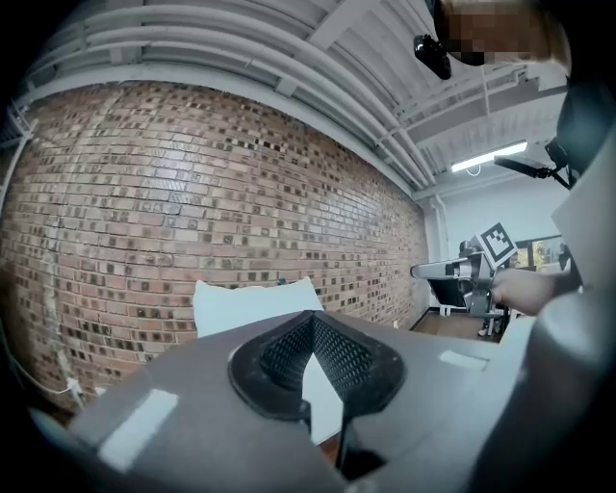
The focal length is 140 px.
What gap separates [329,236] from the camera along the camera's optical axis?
1.052 metres

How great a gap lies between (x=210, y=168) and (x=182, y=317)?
2.468ft

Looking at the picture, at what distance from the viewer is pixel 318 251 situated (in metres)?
0.975

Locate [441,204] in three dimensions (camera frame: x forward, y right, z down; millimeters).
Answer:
(2242, 2619, -766)

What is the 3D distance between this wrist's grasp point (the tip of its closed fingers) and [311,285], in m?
0.750

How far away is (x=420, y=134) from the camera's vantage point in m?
1.279

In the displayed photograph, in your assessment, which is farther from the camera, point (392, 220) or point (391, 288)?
point (392, 220)

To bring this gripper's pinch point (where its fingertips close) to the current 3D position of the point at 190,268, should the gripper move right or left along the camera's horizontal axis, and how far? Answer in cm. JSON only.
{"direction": "left", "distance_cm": 55.2}

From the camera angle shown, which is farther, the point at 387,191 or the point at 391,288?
the point at 387,191

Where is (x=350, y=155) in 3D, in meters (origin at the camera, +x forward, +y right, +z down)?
(1.369, 0.438, -0.929)

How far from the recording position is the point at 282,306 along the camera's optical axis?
2.117 feet

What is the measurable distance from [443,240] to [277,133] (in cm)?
345.4

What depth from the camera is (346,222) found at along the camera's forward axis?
1.172 metres

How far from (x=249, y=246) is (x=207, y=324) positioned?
16.30 inches

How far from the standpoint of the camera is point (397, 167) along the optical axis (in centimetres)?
207.2

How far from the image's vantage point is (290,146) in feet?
3.079

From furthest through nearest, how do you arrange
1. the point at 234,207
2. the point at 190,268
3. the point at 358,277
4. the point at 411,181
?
the point at 411,181, the point at 358,277, the point at 234,207, the point at 190,268

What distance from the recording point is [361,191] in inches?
54.04

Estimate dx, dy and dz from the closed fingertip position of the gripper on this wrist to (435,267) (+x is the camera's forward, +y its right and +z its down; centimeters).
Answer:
(8.6, 20.3, -1.3)

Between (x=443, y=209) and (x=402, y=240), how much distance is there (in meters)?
1.689

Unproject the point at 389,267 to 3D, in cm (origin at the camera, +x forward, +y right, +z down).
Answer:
(154.2, 92.5, 28.0)

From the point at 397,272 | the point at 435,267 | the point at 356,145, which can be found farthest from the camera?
the point at 397,272

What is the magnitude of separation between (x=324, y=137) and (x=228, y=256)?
129.0cm

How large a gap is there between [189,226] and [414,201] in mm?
3456

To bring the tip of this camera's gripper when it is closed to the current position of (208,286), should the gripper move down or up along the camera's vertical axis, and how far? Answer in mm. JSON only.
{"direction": "down", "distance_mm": 138}

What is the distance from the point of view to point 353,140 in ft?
4.780

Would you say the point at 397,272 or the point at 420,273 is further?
the point at 397,272
